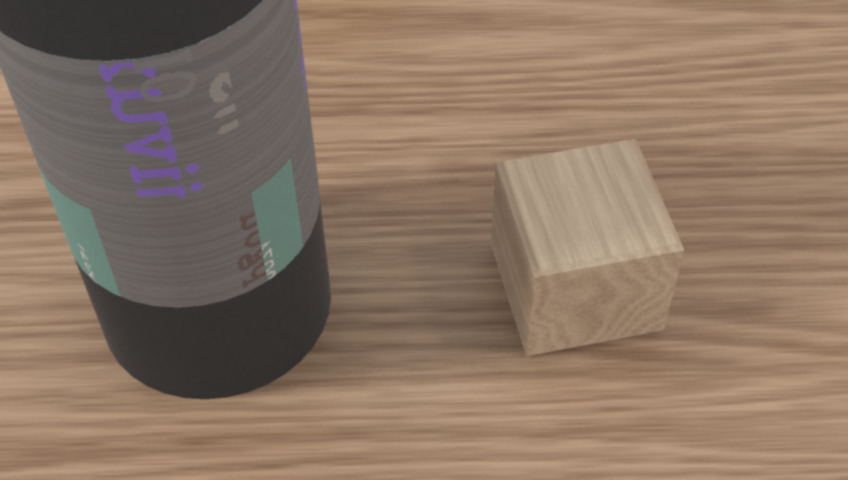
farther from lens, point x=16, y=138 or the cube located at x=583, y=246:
Point x=16, y=138
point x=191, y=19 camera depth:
21.4 cm
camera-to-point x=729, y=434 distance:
29.9 cm
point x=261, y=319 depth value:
28.9 cm
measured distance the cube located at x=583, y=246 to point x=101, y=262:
10.9 cm
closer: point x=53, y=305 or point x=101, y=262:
Point x=101, y=262
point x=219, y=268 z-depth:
26.7 cm
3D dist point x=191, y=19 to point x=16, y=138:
16.7 cm
